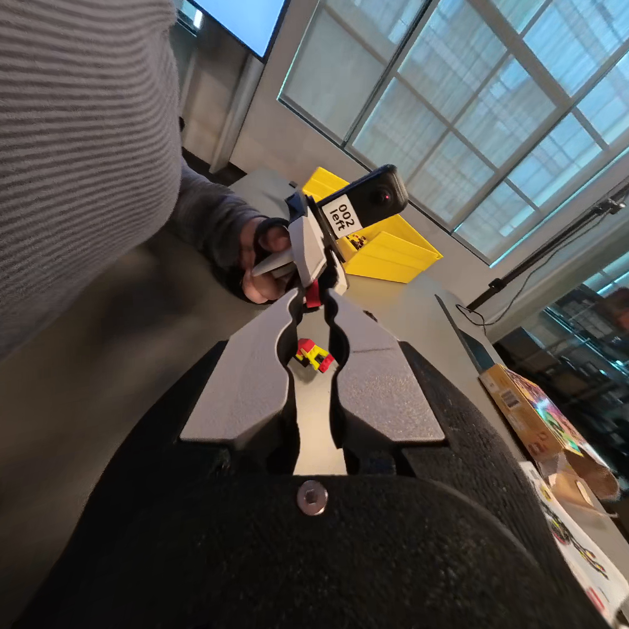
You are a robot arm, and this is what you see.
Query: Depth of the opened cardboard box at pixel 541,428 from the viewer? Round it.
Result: 39 centimetres
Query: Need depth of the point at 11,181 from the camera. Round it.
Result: 10 centimetres
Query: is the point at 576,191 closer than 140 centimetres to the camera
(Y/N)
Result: N
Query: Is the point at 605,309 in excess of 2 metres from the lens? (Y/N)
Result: Y
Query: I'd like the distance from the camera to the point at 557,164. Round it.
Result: 261 centimetres
